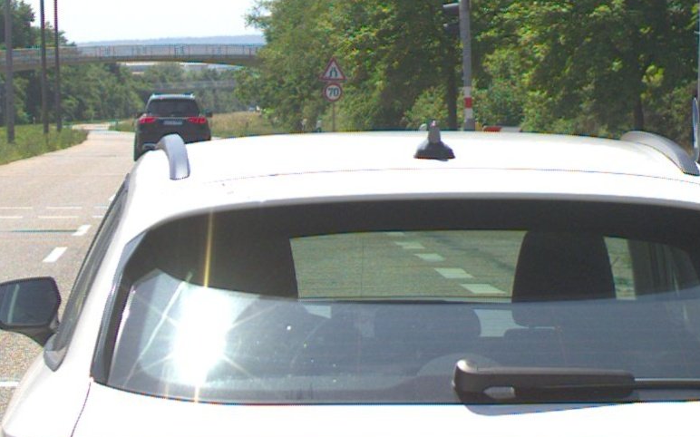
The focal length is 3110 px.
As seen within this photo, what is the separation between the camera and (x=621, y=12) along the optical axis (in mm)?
63328

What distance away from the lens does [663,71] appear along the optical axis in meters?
64.4

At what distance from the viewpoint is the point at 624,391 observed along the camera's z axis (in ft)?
16.0

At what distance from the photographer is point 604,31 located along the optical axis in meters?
65.3

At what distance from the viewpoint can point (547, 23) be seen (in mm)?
72756

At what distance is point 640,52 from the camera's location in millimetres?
65777

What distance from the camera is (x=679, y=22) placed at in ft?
210

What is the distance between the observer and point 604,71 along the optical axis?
63941mm

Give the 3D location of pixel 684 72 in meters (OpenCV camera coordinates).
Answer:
(7.25, -3.16, 67.64)

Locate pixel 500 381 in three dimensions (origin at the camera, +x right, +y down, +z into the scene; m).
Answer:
(0.24, 0.26, 5.03)

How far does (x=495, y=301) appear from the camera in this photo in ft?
17.1
